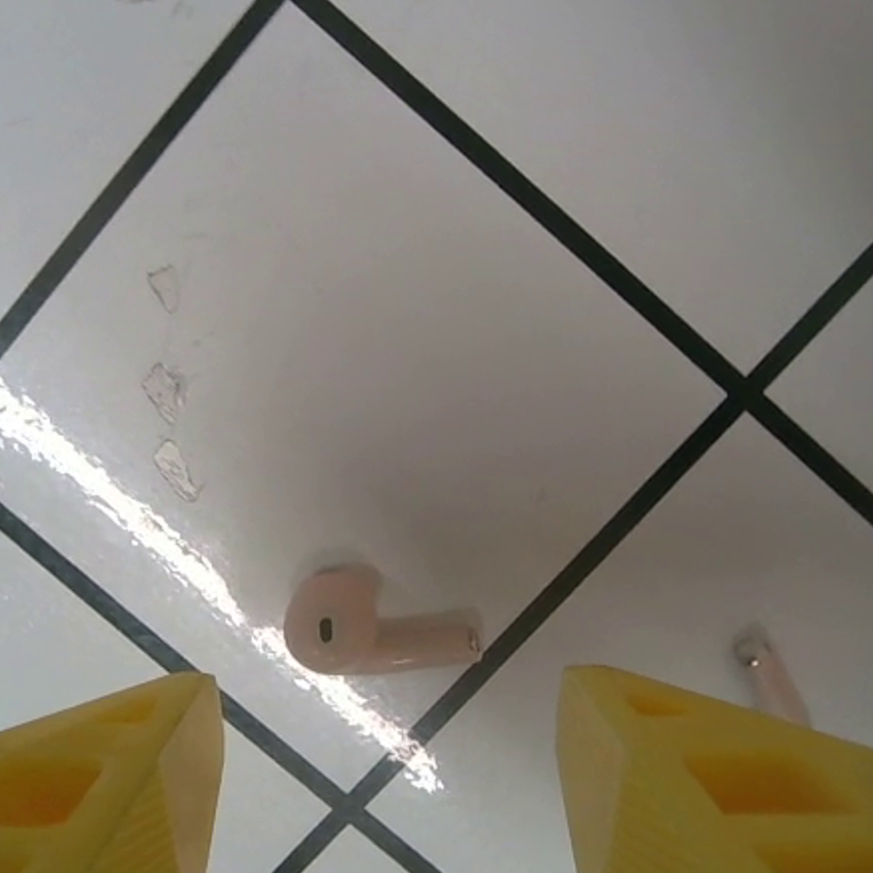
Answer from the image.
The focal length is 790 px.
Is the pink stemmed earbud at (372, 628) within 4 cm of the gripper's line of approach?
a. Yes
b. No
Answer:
a.
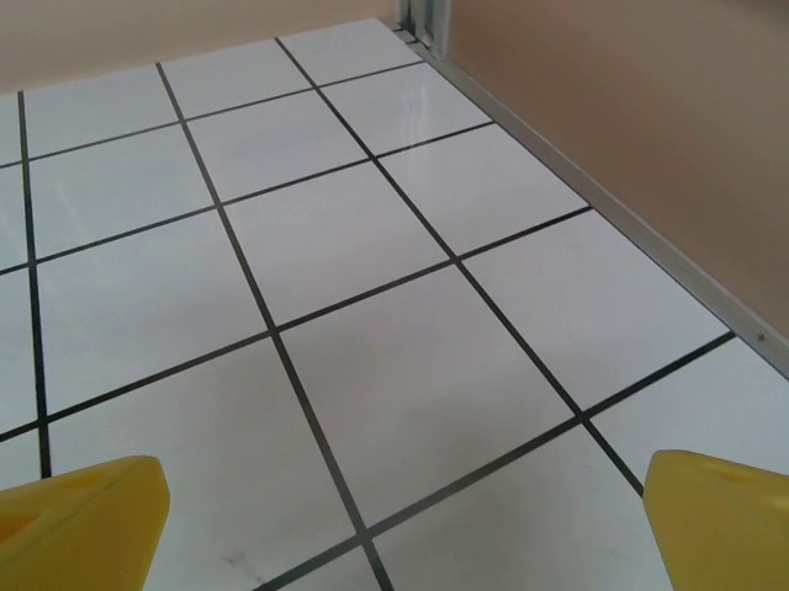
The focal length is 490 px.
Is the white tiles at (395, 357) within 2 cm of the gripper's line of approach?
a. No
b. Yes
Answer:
a.
